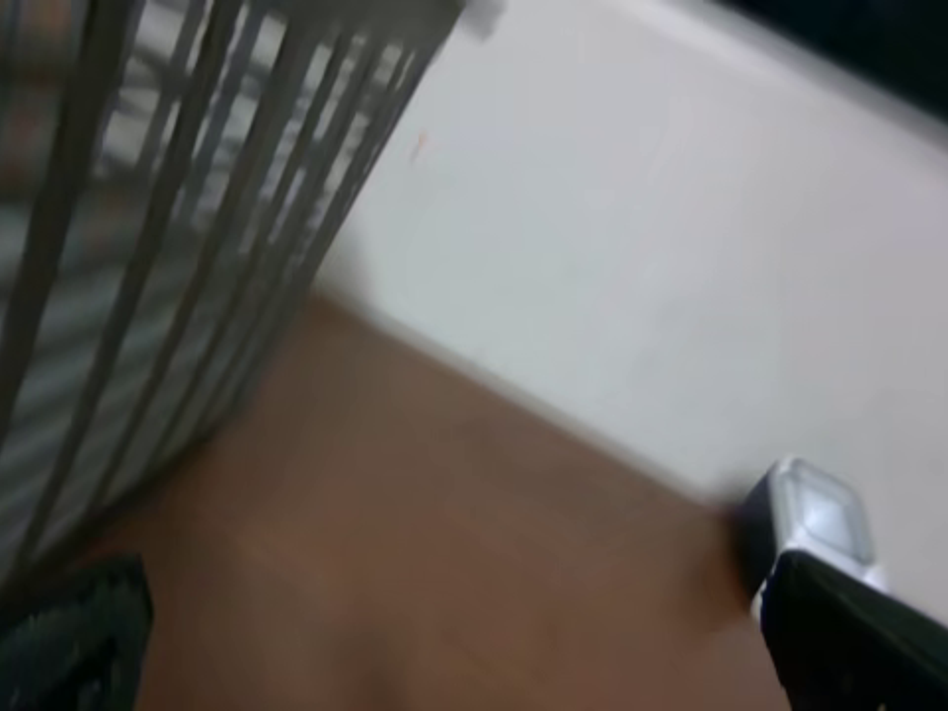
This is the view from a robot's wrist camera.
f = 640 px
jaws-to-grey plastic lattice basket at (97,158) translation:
Left by 7 cm / up by 5 cm / forward by 6 cm
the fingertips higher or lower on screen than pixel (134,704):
Higher
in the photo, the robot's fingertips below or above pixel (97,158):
Below
